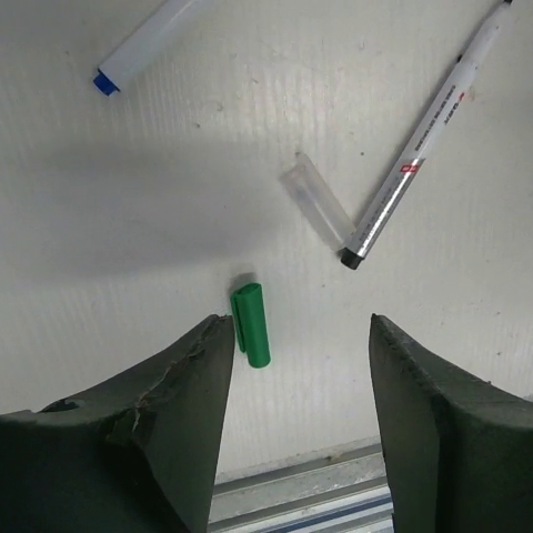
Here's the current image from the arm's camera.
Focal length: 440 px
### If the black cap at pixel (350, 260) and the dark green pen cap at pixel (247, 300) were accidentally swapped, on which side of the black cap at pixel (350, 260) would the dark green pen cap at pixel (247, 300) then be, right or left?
right

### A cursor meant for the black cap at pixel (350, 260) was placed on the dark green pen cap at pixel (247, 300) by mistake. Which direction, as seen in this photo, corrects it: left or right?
right

